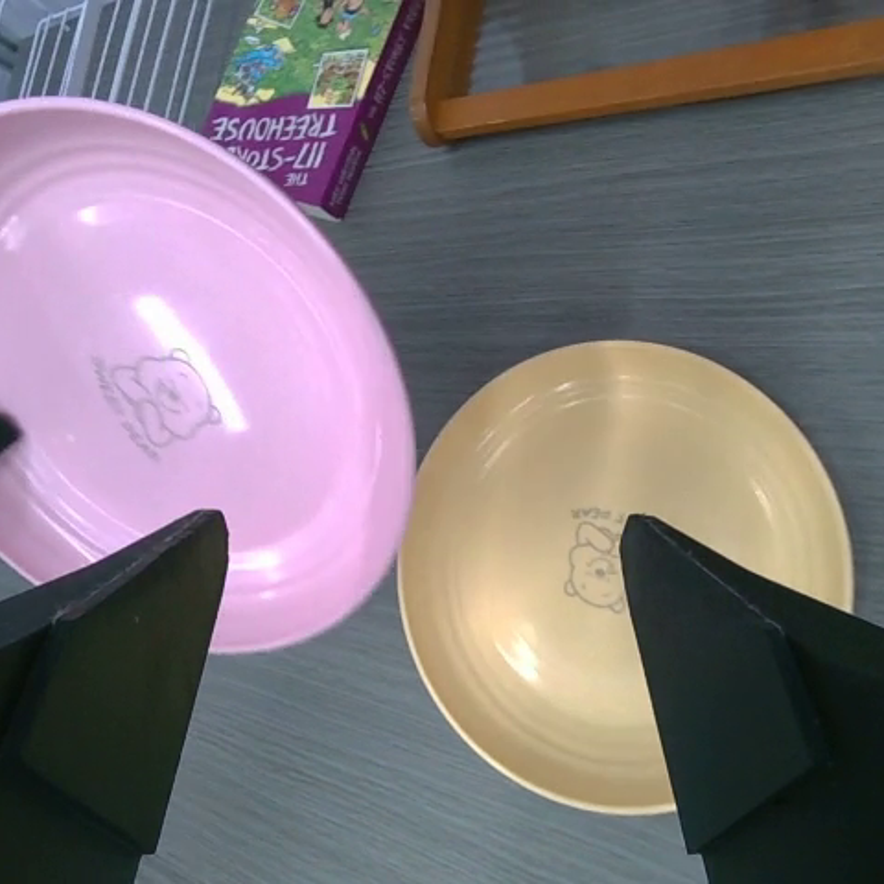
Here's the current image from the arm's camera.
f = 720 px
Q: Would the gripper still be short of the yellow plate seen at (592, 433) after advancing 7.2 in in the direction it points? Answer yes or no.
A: no
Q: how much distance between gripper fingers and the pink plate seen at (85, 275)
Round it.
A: 6 in
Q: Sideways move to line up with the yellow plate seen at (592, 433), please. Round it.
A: 3 in to the right
